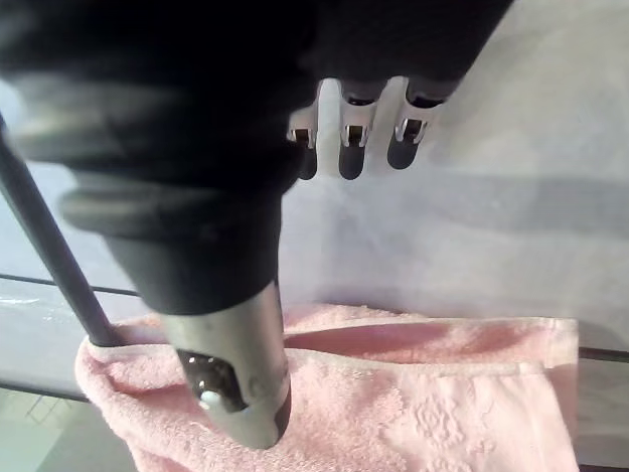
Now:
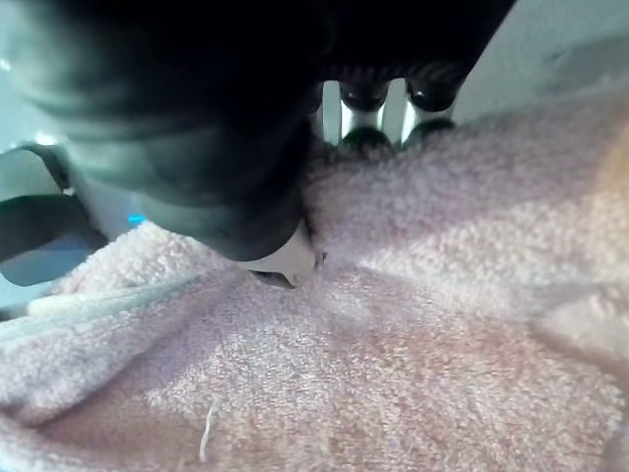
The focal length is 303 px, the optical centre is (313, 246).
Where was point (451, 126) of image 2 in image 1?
moved
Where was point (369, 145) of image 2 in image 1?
moved
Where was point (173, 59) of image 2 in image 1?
on the gripper
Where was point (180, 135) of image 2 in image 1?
on the gripper
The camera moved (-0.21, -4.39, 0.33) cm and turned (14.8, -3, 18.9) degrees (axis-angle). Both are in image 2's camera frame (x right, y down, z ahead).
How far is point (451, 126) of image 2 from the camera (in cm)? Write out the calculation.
Match in image 1: it moved, so can't triangulate
Depth by eye ~ 9.4 cm
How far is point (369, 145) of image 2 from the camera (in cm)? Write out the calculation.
Match in image 1: it moved, so can't triangulate
Depth by eye ~ 9.1 cm
